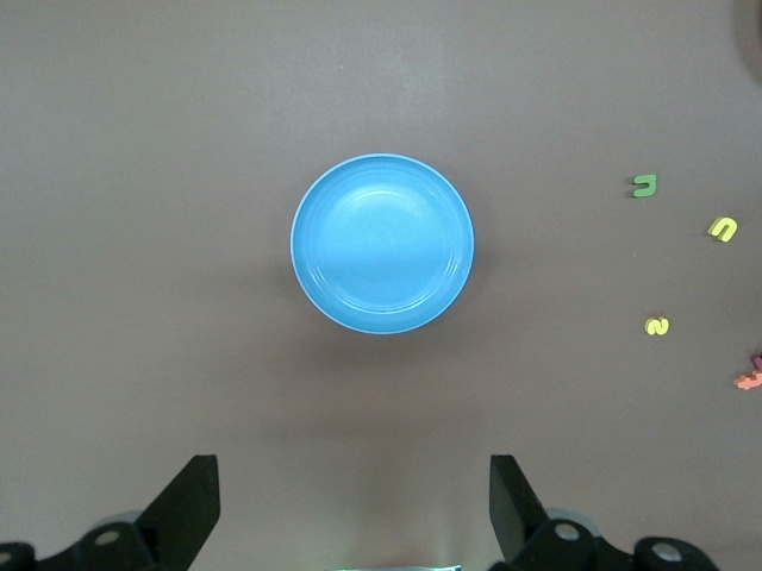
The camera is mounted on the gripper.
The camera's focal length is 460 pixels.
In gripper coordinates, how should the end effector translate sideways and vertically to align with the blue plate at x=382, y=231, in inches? 0.3 to the right; 3.8 up
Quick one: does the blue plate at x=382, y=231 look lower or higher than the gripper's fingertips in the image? higher
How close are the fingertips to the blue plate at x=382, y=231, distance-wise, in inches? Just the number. 14.6
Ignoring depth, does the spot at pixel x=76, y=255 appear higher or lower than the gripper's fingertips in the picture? higher
